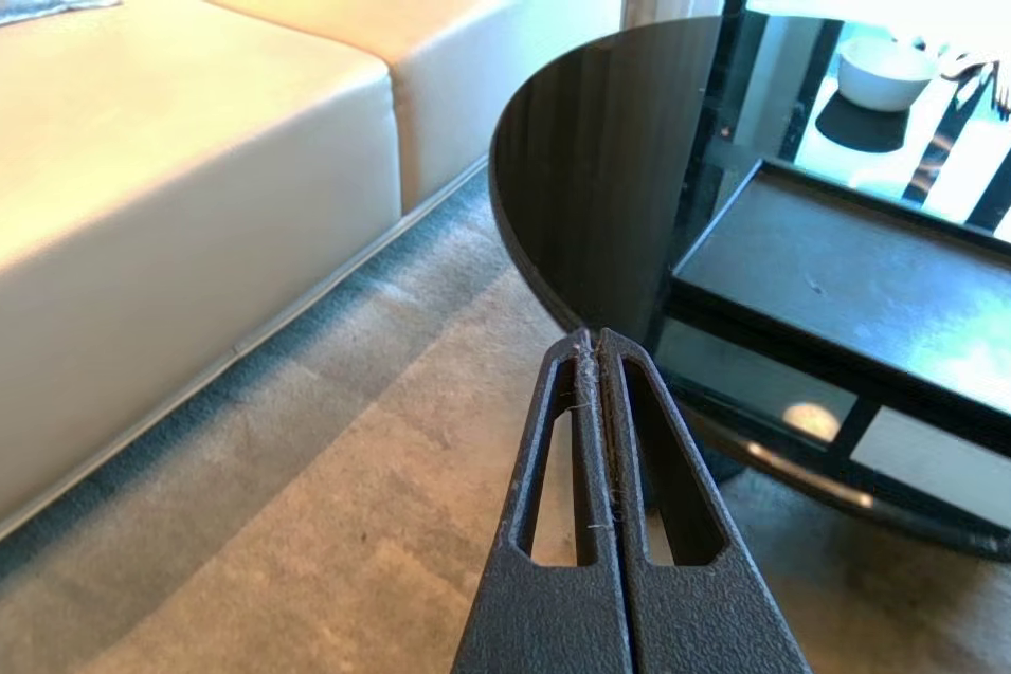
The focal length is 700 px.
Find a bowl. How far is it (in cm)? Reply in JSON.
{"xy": [885, 72], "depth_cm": 89.4}
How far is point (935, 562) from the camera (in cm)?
92.6
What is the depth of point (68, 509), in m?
0.93
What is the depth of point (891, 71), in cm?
89.2
